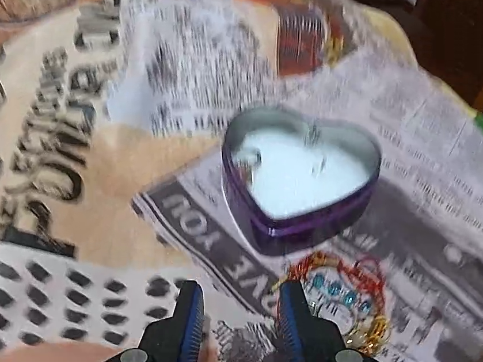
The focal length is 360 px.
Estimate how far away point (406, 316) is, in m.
0.17
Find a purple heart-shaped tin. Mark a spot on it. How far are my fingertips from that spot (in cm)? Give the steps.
Where the fingertips would meet: pixel (243, 295), depth ≈ 13.1 cm
Purple heart-shaped tin: pixel (298, 178), depth ≈ 21.0 cm
Ahead = object depth − fingertip depth = 21.0 − 13.1 = 7.9 cm
Right of the fingertips ≈ 3.3 cm
Down from the fingertips ≈ -4.9 cm
Straight-line distance = √(ahead² + right² + down²) = √(7.9² + 3.3² + (-4.9)²) = 9.9 cm
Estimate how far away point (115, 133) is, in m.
0.23
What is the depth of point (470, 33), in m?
1.48
